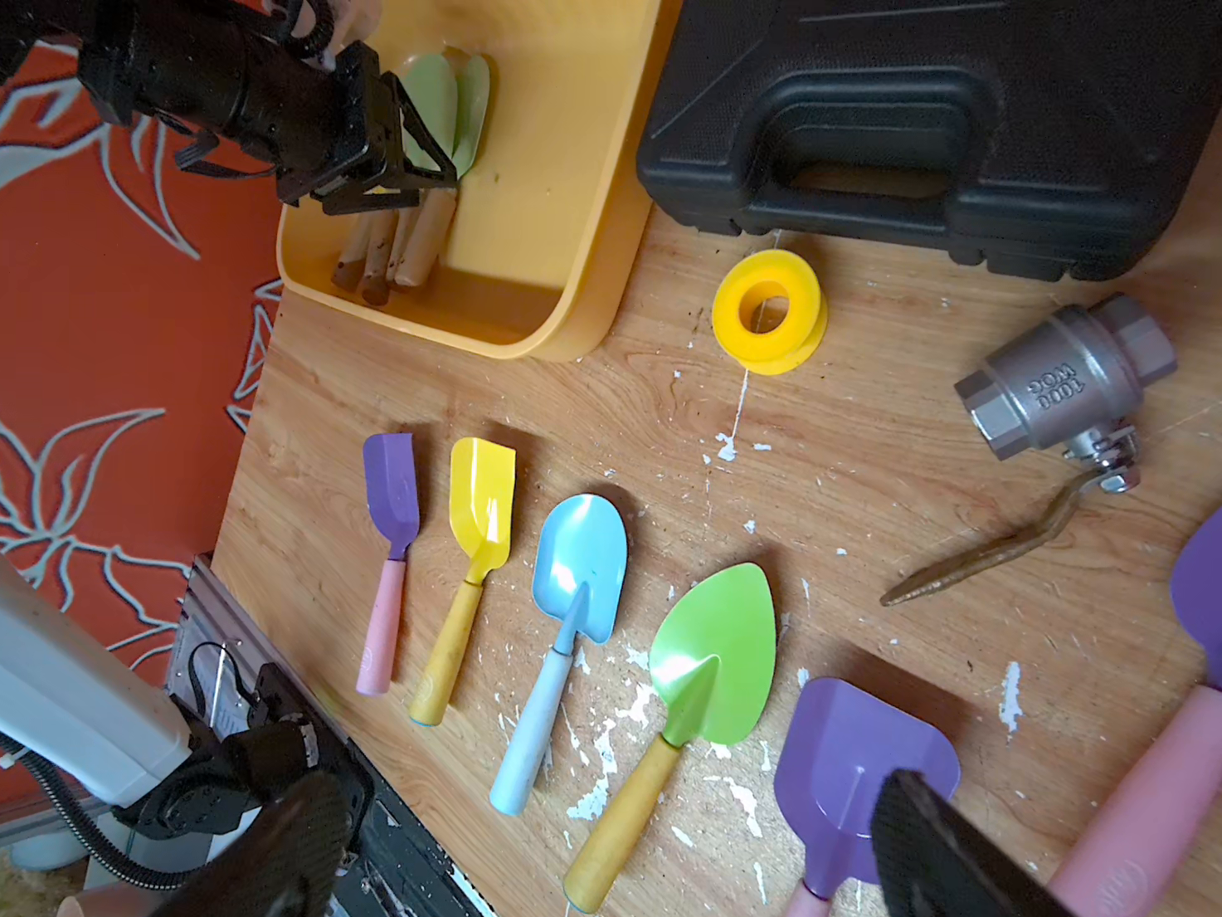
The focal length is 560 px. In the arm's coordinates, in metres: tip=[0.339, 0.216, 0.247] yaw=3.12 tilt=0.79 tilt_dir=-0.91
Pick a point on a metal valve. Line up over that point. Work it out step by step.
Metal valve: at (1063, 388)
Spot straight below the gripper: (854, 643)
Error right in the image ~ 0.088 m
Error up in the image ~ 0.102 m
Image right, in the arm's axes = (cos(yaw), sin(yaw)) = (cos(3.12), sin(3.12)) = (-1.000, 0.022)
Image up, in the arm's axes = (-sin(yaw), cos(yaw)) = (-0.022, -1.000)
Move = error right * image right + error up * image up = 0.088 * (-1.000, 0.022) + 0.102 * (-0.022, -1.000) = (-0.090, -0.100) m
Goal = tip + move = (0.339, 0.216) + (-0.090, -0.100) = (0.249, 0.116) m
Length of the move = sqrt((-0.090)**2 + (-0.100)**2) = 0.135 m
Already lined up (within 0.02 m)? 0.135 >= 0.02, so no
